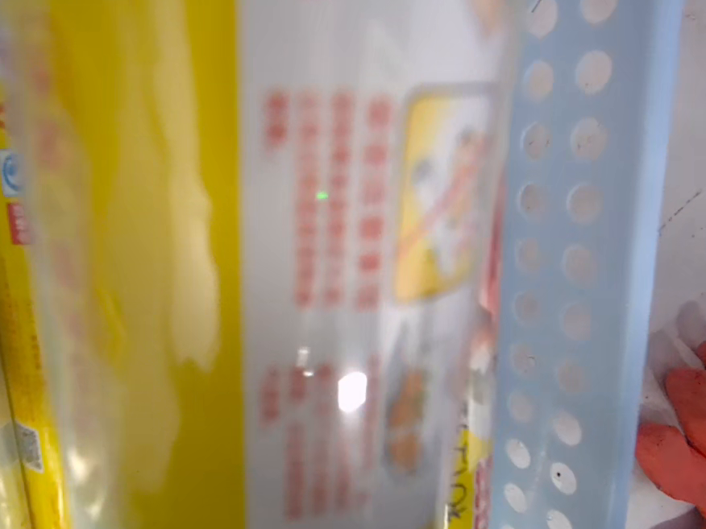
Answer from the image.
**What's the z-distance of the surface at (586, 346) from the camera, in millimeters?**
About 147 mm.

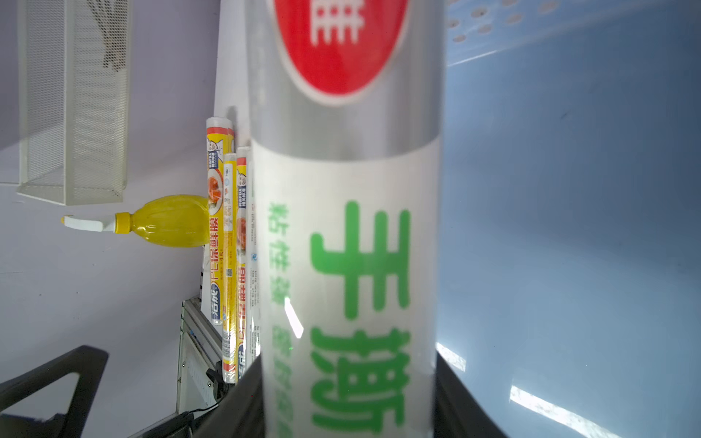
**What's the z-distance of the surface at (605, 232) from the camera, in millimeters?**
About 132 mm.

